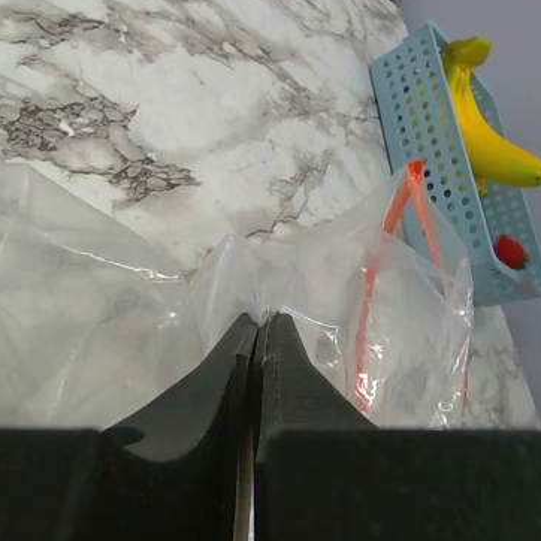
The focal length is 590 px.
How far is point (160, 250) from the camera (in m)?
0.315
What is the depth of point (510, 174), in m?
0.620
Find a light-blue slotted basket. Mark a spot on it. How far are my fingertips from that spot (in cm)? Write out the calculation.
Where the fingertips would meet: pixel (261, 326), depth ≈ 14.9 cm
Light-blue slotted basket: pixel (414, 103), depth ≈ 62.0 cm
Forward = object depth − fingertip depth = 62.0 − 14.9 = 47.1 cm
Right of the fingertips ≈ 14.0 cm
Down from the fingertips ≈ -17.6 cm
Distance = √(forward² + right² + down²) = √(47.1² + 14.0² + (-17.6)²) = 52.2 cm
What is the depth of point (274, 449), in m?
0.033
